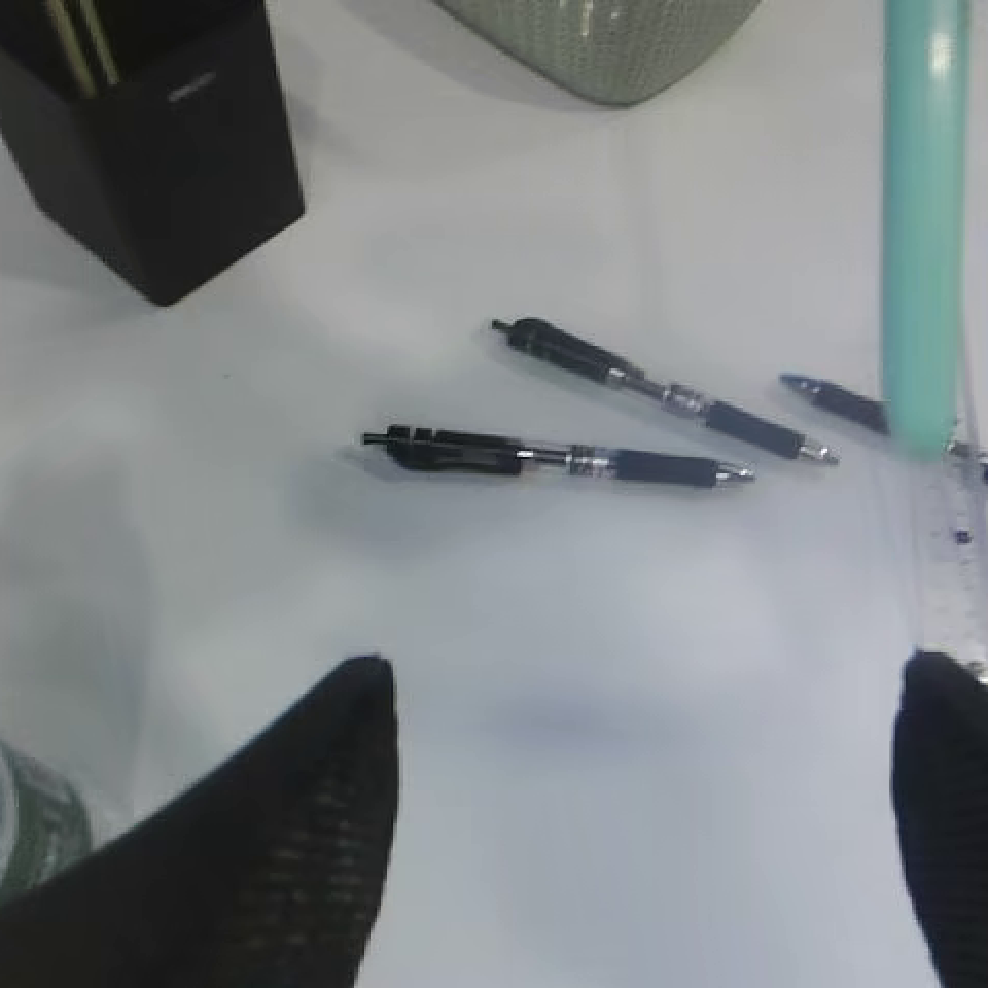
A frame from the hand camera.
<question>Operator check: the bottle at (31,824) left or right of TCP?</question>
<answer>Left</answer>
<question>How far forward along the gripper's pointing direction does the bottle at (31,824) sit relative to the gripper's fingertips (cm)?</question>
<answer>~8.4 cm</answer>
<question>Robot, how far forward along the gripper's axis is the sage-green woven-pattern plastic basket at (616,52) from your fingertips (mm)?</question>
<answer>~378 mm</answer>
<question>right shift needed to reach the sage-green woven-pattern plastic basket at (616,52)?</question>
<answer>Nope</answer>
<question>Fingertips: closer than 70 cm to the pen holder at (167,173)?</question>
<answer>Yep</answer>
